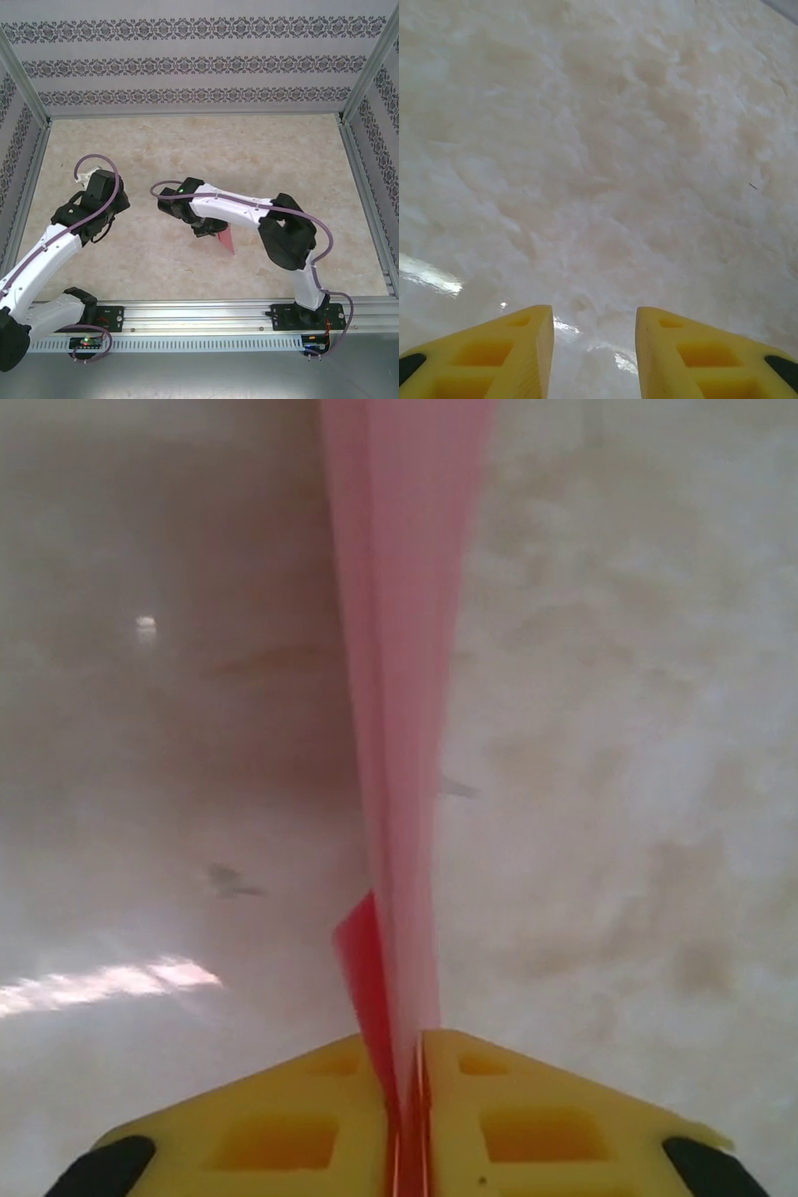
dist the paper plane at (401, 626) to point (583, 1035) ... 13.1 centimetres
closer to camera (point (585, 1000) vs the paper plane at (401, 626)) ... The paper plane at (401, 626)
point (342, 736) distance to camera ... 15.1 centimetres
